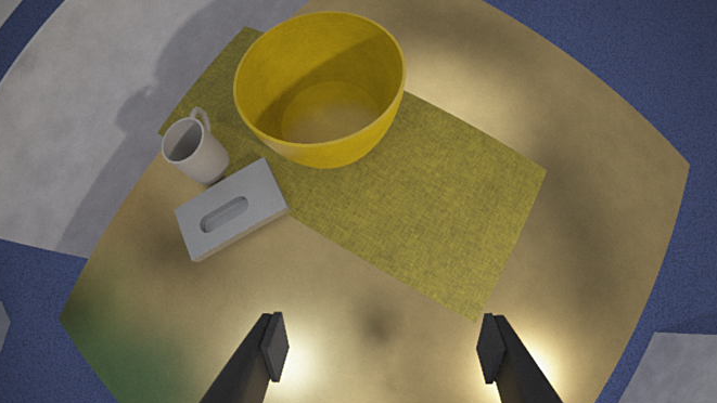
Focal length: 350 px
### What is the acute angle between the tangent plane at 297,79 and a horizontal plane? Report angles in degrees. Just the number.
71

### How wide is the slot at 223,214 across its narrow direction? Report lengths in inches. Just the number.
1

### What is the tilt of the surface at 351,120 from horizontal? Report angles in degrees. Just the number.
0

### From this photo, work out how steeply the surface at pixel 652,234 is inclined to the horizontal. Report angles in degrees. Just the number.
0

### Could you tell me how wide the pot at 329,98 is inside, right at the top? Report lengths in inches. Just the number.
8

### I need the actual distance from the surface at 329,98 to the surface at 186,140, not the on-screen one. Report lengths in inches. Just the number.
10

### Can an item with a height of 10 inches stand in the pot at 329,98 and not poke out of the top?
no

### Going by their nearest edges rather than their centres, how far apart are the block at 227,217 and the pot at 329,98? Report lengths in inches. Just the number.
1

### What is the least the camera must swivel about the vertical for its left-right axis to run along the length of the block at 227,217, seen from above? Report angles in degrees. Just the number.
28

